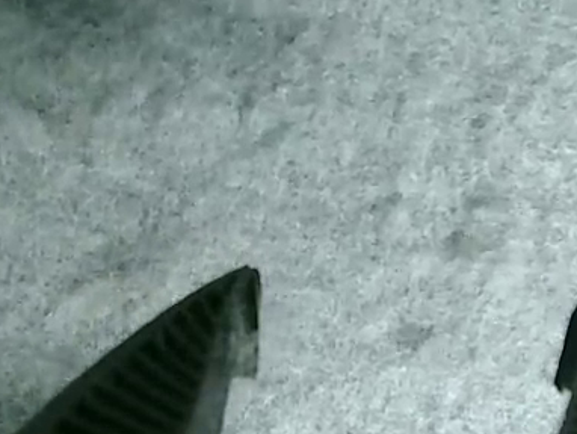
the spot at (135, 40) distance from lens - 19 cm
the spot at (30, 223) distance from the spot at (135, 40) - 6 cm
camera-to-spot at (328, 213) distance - 20 cm
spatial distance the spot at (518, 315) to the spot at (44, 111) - 15 cm
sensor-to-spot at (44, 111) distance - 19 cm
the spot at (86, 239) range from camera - 20 cm
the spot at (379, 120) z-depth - 19 cm
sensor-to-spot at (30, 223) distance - 20 cm
